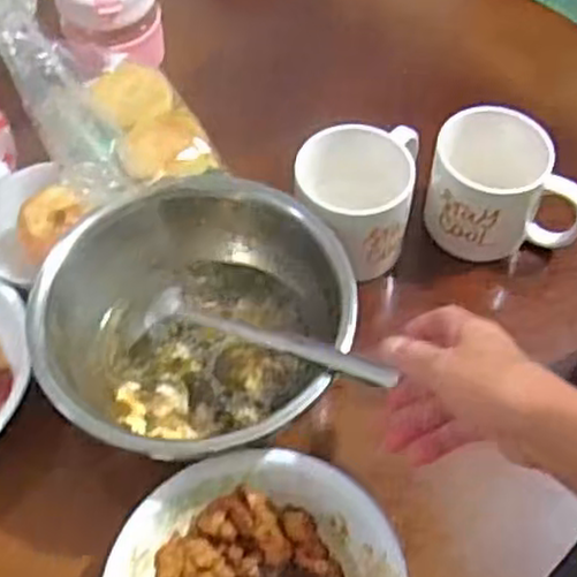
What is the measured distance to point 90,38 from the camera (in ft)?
2.365

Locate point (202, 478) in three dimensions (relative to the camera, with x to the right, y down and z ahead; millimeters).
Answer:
(-56, 124, 552)

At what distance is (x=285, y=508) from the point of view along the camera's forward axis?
1.825ft

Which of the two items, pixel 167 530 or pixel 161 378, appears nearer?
pixel 167 530

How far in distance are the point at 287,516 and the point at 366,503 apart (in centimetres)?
5.4

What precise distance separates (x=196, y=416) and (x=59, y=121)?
248 millimetres

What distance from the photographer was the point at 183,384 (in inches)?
24.33

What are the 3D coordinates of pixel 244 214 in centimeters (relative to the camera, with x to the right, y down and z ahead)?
(-3.4, -5.8, 65.3)

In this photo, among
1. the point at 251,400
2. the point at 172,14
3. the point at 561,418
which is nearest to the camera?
the point at 561,418

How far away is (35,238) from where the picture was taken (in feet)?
2.081

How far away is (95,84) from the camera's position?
667 millimetres

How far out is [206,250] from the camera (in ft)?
2.183

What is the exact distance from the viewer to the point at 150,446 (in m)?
0.551

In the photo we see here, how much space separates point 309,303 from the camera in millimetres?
654

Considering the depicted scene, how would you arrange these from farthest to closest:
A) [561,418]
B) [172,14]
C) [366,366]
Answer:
[172,14] > [366,366] > [561,418]

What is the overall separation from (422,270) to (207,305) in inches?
8.27

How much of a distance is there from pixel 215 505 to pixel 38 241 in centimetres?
23.9

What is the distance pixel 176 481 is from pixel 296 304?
17.6cm

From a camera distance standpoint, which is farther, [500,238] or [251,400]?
[500,238]

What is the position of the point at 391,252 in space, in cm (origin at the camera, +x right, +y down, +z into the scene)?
(8.3, -2.9, 66.7)

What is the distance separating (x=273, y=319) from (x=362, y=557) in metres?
0.196

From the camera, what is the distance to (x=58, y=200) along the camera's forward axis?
0.661m

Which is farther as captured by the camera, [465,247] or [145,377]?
[465,247]
